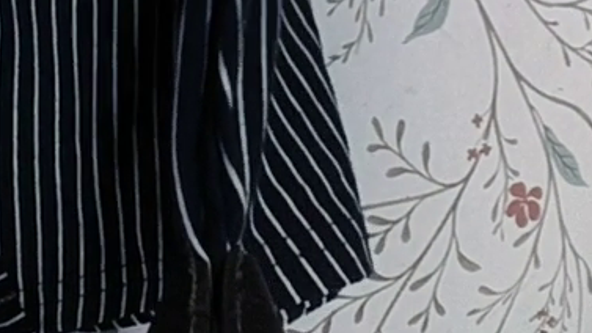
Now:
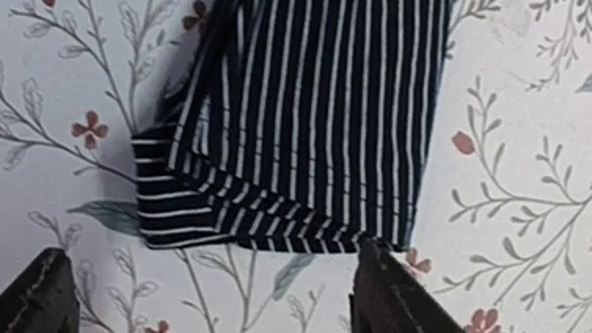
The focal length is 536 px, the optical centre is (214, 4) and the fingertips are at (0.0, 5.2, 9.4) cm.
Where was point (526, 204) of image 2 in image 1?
[374, 213]
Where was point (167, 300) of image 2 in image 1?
out of view
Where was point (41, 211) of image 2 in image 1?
out of view
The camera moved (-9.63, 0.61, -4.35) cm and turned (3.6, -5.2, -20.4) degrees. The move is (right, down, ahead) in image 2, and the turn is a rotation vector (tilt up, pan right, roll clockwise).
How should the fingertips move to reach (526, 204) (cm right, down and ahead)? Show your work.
Same point in image 1: (374, 213)
Lens distortion: too large to triangulate
Depth ≈ 18.9 cm
Right of the camera ≈ 13.2 cm
Down from the camera ≈ 8.4 cm
From the fingertips = (right, down, depth) - fingertips = (13.2, 8.4, 18.9) - (0.0, 5.2, 9.4) = (13.2, 3.2, 9.5) cm
If I closed now, would that point be between the fingertips? no
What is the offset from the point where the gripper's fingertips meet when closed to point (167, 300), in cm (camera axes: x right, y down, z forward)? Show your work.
Same point in image 1: out of view, so can't triangulate
Depth ≈ 18.5 cm
Right of the camera ≈ -1.8 cm
Down from the camera ≈ 11.4 cm
From the fingertips = (right, down, depth) - fingertips = (-1.8, 11.4, 18.5) - (0.0, 5.2, 9.4) = (-1.8, 6.2, 9.1) cm
If I closed now, would that point be between the fingertips? no
